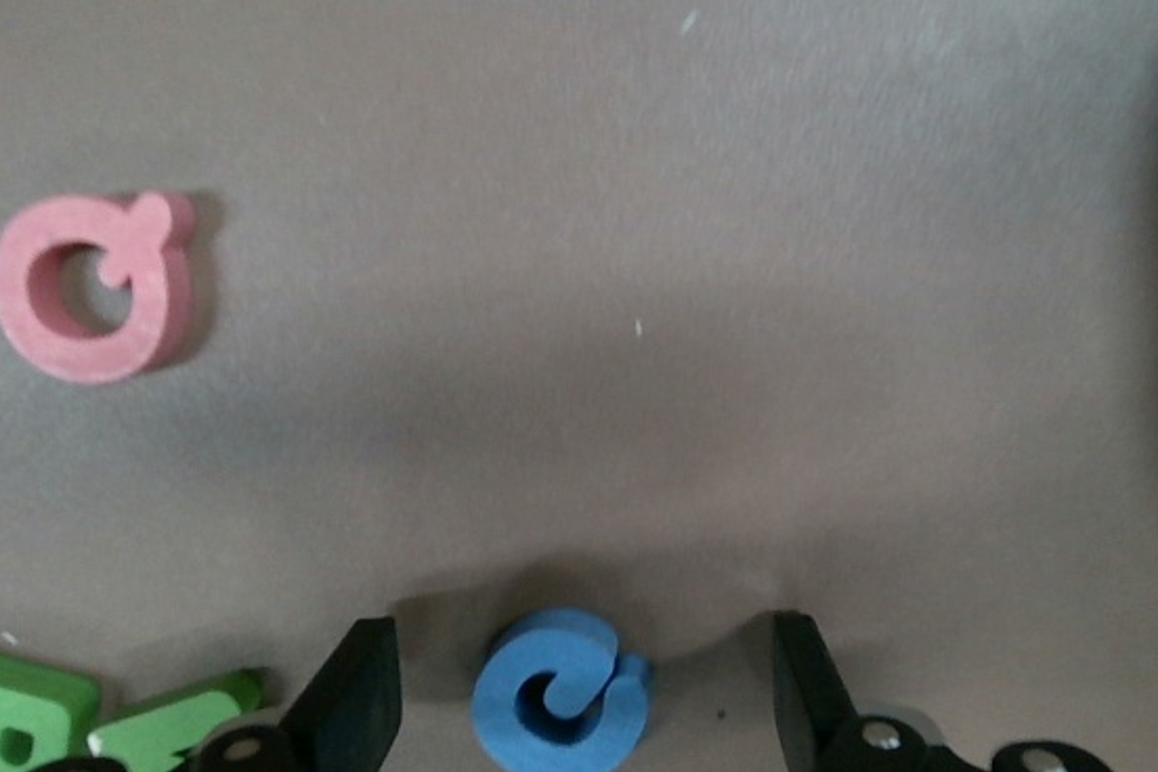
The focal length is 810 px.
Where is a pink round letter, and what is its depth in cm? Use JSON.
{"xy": [141, 236], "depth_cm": 13.8}
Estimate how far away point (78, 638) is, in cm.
15.7
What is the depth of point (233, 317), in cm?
14.7
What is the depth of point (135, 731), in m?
0.151
